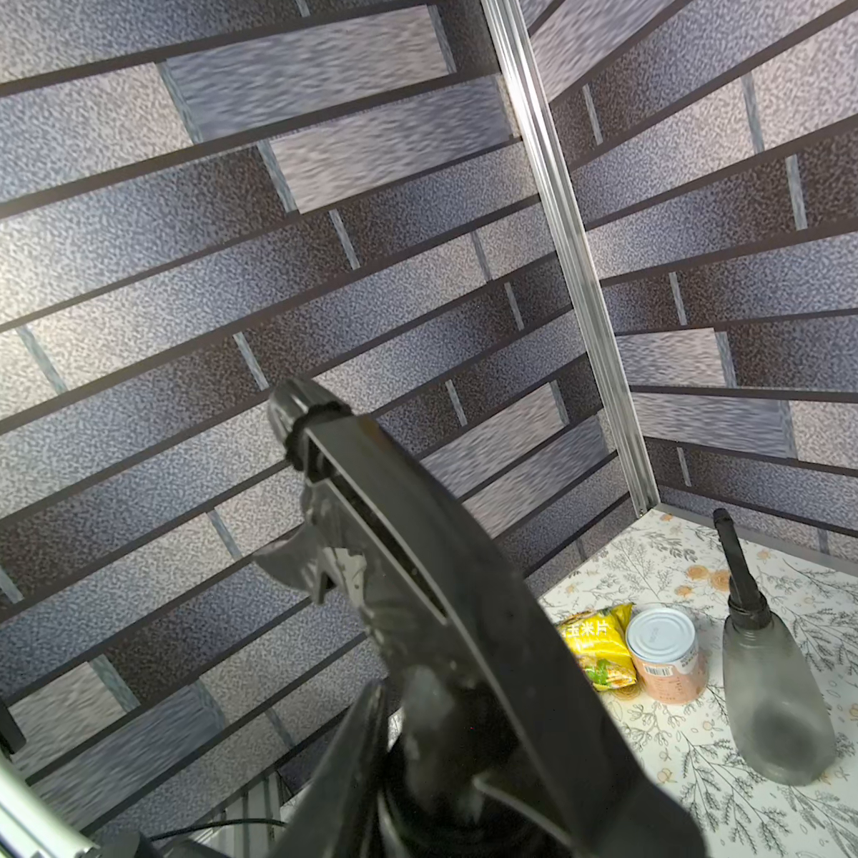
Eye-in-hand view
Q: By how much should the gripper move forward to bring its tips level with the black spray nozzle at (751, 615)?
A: 0.234 m
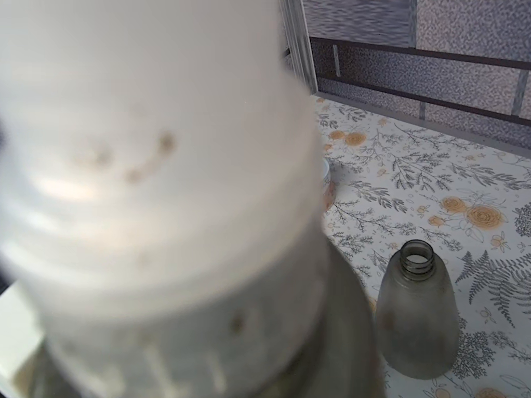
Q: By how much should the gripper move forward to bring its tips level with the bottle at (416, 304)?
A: 0.175 m
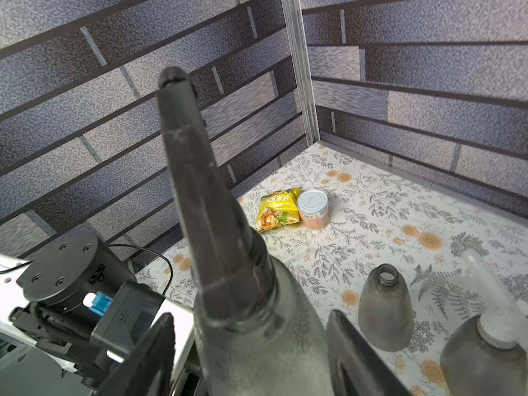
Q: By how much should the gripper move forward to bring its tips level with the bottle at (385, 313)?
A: 0.181 m
